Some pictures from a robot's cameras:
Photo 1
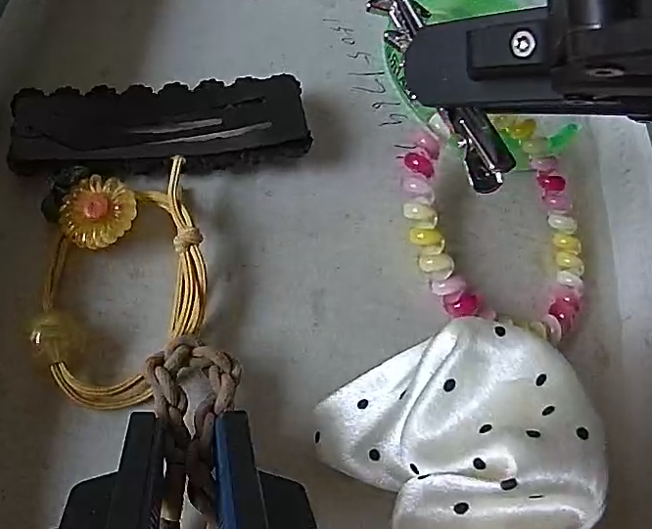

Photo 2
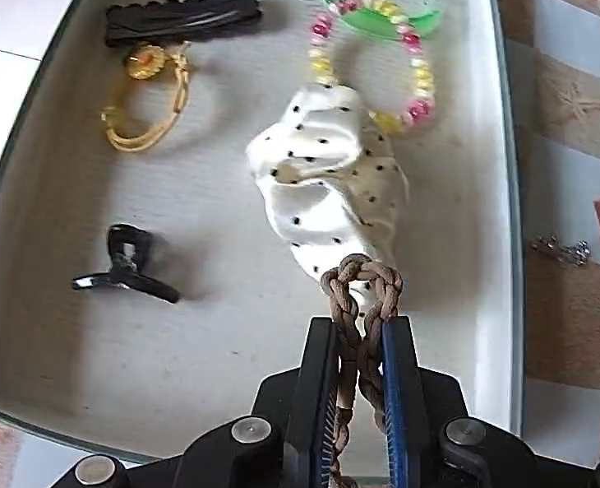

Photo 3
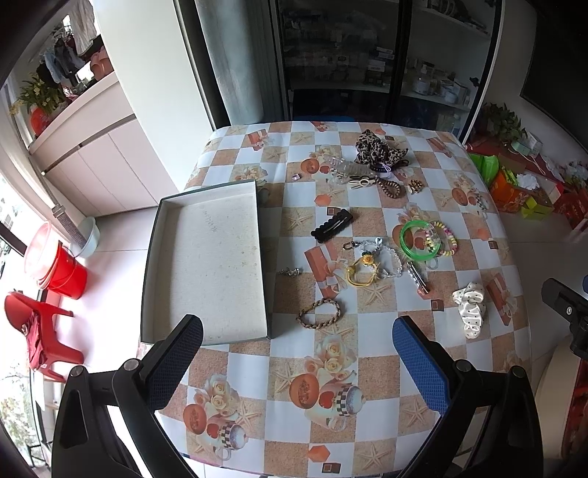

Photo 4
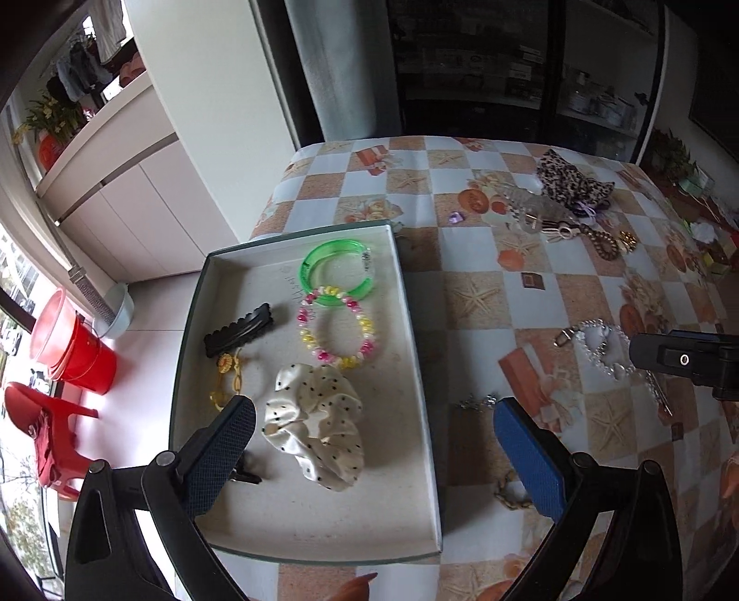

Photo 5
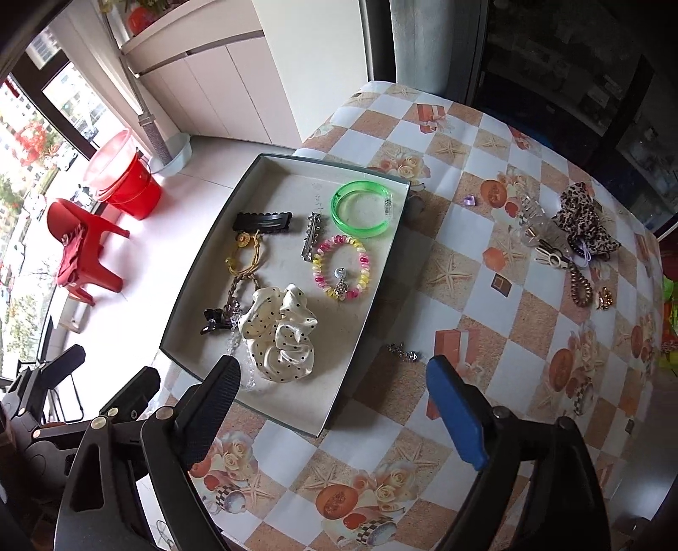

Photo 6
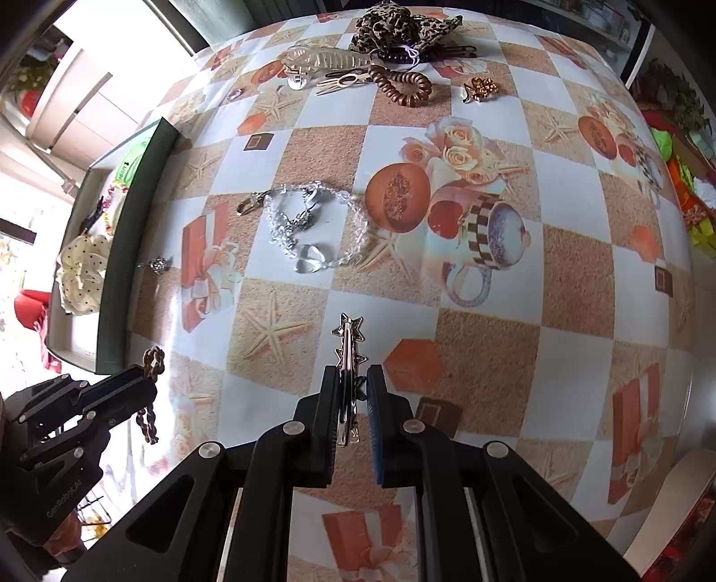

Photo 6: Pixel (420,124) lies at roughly 166 millimeters from the camera.
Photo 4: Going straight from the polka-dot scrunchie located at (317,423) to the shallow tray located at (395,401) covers 68 millimeters.
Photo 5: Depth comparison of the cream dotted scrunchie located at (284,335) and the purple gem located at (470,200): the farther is the purple gem.
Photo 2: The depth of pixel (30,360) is 179 millimeters.
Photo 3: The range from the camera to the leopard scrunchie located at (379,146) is 424 millimeters.
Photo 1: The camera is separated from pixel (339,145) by 172 millimeters.
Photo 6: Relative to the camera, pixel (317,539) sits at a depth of 135 millimeters.
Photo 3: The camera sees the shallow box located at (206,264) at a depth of 361 millimeters.
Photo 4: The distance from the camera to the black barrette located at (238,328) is 253 millimeters.
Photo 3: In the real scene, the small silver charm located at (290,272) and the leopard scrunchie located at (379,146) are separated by 323 millimeters, point to point.
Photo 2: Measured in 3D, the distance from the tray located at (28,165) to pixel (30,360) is 77 millimeters.
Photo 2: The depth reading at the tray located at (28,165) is 185 millimeters.
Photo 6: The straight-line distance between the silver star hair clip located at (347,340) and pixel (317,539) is 142 millimeters.
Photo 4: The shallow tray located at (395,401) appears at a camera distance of 212 millimeters.
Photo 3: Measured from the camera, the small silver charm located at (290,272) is 351 millimeters away.
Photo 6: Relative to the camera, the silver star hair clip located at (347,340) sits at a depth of 128 millimeters.
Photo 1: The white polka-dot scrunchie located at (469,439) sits 114 millimeters from the camera.
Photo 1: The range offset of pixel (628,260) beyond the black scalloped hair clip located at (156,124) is 40 millimeters.
